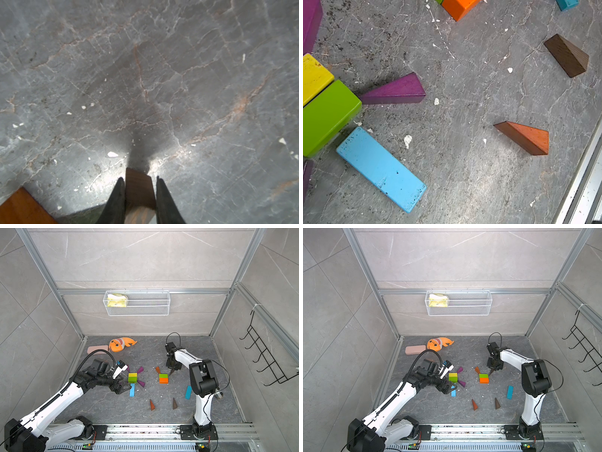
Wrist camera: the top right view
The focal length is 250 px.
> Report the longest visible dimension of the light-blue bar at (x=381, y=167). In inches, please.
Approx. 3.4 inches.
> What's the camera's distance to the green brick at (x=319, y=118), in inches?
Approx. 8.2 inches.
